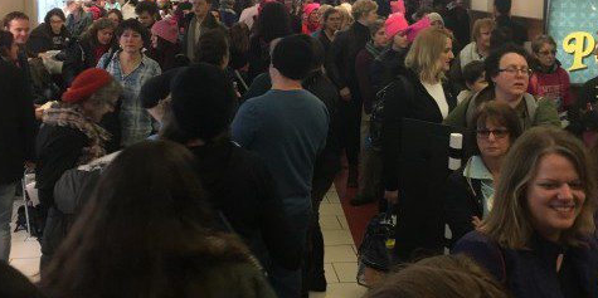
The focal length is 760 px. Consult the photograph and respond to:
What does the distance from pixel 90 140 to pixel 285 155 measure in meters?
0.86

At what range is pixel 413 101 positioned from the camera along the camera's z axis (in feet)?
14.9

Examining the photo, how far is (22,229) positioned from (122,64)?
6.21ft

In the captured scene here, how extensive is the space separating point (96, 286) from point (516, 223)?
1.12m

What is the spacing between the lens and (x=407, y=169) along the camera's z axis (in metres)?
4.12

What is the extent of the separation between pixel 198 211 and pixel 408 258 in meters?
2.75

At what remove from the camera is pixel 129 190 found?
169 cm

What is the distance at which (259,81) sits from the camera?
4.43 meters

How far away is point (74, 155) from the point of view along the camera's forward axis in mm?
3287

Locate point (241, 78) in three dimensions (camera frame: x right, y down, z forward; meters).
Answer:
(-0.43, -0.52, 5.68)

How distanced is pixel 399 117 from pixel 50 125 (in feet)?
6.77

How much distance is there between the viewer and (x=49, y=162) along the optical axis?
3.24 meters

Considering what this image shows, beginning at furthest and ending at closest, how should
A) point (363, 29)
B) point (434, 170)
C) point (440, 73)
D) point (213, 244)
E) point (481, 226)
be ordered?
point (363, 29) > point (440, 73) > point (434, 170) > point (481, 226) > point (213, 244)

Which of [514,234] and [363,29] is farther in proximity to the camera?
[363,29]

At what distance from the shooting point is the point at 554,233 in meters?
2.12

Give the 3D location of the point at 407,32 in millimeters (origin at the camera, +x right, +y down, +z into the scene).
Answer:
(896, -969, 6285)

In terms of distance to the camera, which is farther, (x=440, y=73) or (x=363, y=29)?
(x=363, y=29)

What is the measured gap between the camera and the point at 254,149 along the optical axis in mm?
3374

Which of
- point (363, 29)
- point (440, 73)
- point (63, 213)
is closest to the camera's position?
point (63, 213)

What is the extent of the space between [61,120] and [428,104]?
218 cm

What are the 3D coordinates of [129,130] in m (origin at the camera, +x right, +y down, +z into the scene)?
(-1.07, -0.12, 4.84)

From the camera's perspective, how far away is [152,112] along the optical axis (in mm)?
4021

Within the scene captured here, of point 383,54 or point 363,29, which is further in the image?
point 363,29
